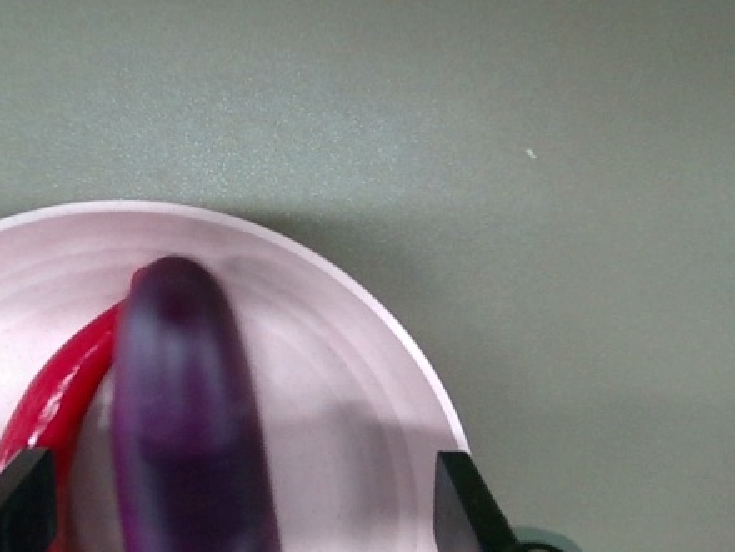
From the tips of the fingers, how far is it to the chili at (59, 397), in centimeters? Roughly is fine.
about 6 cm
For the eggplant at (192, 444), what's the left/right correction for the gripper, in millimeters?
left 13 mm
